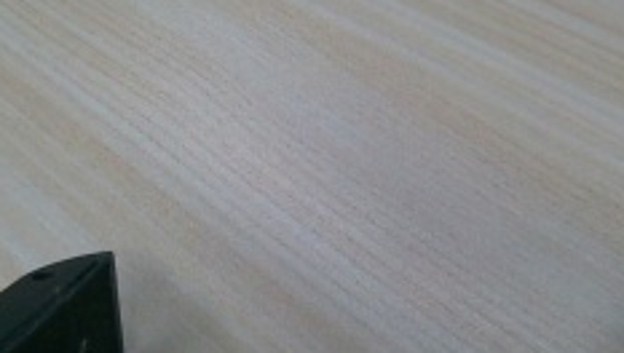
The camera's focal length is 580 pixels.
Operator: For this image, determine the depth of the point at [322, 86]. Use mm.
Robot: 127 mm.
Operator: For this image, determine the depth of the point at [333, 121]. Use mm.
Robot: 122 mm.
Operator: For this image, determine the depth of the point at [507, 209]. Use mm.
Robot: 109 mm.
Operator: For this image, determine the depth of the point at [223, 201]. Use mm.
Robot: 113 mm.
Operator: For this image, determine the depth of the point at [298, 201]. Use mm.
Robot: 112 mm.
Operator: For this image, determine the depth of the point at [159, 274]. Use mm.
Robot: 106 mm.
